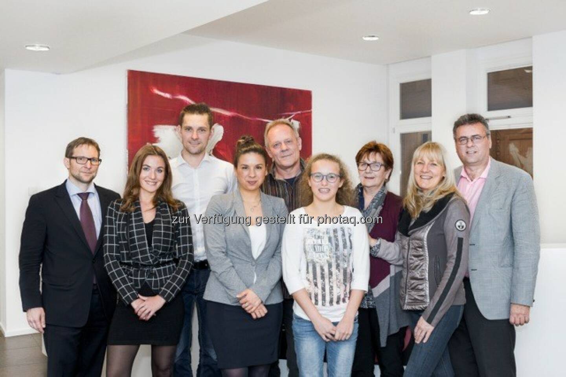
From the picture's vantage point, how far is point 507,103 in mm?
7328

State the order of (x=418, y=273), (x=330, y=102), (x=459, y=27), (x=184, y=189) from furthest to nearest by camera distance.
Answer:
(x=330, y=102)
(x=459, y=27)
(x=184, y=189)
(x=418, y=273)

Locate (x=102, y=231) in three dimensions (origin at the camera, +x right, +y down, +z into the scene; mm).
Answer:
(-995, 238, 3305)

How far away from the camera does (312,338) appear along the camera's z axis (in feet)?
10.00

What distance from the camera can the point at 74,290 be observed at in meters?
3.20

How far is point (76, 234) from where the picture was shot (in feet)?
10.6

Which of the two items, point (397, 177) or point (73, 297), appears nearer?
point (73, 297)

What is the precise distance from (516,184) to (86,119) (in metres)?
4.53

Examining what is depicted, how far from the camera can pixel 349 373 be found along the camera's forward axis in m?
3.06

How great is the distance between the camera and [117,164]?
6289 mm

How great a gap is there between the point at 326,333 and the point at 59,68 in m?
4.05

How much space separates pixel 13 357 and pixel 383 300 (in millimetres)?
3664

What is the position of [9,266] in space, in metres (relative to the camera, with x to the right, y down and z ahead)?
(-2.72, 0.78, 5.96)

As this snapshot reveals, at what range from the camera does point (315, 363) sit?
3.04m

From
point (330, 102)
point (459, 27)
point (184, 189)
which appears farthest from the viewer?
point (330, 102)

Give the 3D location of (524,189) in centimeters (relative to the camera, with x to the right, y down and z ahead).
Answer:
(120, 1, 298)

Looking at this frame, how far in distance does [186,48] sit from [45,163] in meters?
1.99

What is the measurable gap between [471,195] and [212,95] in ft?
14.2

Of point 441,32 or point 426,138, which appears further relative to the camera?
point 426,138

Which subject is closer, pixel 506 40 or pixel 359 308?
pixel 359 308

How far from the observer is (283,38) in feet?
22.7

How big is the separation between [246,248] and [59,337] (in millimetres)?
1115

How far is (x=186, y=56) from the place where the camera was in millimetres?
6746
